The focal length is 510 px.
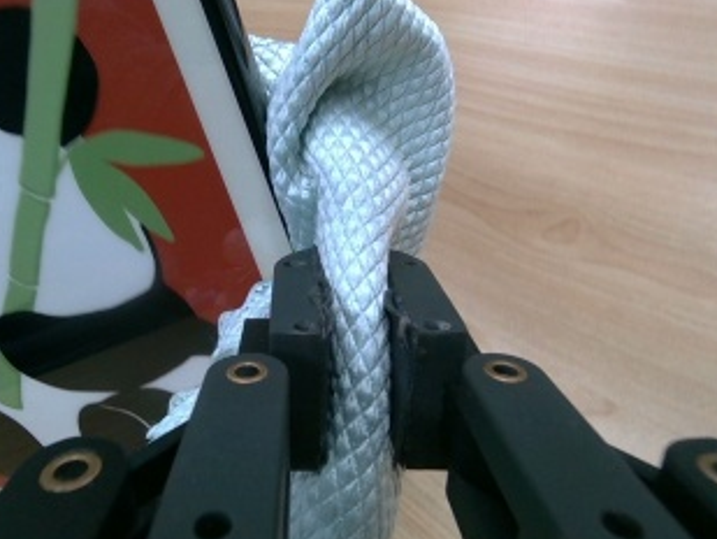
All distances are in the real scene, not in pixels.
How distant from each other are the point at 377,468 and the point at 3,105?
116mm

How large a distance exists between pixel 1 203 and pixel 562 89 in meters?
0.26

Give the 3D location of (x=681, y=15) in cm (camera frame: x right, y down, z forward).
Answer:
(16.4, -13.1, 27.7)

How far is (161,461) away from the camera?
64 mm

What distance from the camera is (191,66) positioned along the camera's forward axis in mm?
110

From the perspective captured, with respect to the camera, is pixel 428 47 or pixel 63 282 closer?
pixel 428 47

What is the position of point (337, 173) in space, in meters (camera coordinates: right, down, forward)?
(-0.004, -0.019, 0.102)

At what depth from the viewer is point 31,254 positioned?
0.13 meters

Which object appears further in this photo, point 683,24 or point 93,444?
point 683,24

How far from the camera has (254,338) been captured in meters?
0.09

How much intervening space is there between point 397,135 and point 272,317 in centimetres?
5.8

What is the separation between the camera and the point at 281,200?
0.368ft

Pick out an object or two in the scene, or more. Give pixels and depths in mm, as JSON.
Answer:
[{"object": "quilted cloth", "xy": [360, 163], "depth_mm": 104}]

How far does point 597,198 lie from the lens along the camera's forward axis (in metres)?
0.22

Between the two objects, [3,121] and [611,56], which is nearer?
[3,121]

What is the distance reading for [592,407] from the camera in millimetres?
173

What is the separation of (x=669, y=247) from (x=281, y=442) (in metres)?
0.19

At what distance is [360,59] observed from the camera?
3.94 inches
